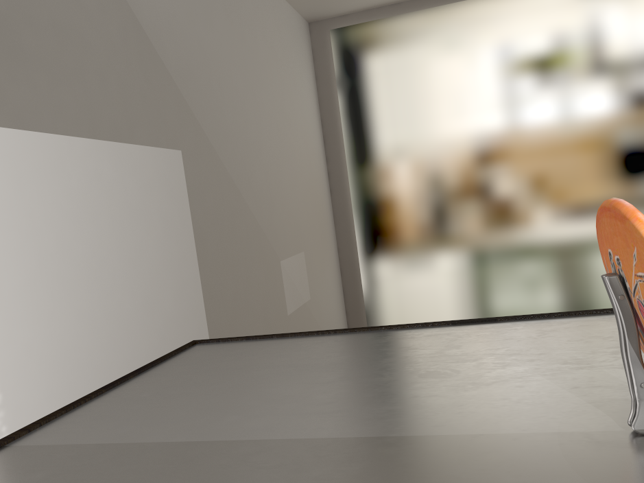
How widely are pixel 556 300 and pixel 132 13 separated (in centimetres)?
332

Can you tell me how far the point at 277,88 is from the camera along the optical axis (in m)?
3.58

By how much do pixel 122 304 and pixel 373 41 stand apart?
3.17 m

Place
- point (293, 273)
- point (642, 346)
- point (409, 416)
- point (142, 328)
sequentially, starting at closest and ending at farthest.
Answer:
point (642, 346) → point (409, 416) → point (142, 328) → point (293, 273)

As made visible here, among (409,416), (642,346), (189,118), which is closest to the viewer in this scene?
(642,346)

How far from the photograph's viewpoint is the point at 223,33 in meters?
2.86

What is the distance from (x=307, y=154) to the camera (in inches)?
160

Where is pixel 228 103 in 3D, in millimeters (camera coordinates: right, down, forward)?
(-436, -637, 2816)

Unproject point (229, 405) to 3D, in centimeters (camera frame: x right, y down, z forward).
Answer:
(-11, 19, 72)

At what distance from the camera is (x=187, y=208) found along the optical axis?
7.56 ft

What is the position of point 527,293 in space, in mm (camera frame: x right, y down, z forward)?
(1422, 364, 4245)

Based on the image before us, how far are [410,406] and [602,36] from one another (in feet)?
13.4

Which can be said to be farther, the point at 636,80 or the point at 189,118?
the point at 636,80

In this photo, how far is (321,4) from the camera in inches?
163

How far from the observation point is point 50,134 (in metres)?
1.60

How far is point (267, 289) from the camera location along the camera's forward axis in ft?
9.97

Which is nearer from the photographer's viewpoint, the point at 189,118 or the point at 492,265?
the point at 189,118

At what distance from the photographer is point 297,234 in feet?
11.9

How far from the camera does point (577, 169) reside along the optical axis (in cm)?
411

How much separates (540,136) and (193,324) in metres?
2.91

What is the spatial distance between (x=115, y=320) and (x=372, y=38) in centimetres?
324

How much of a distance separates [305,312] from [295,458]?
3.09m

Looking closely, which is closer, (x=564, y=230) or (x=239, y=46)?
(x=239, y=46)
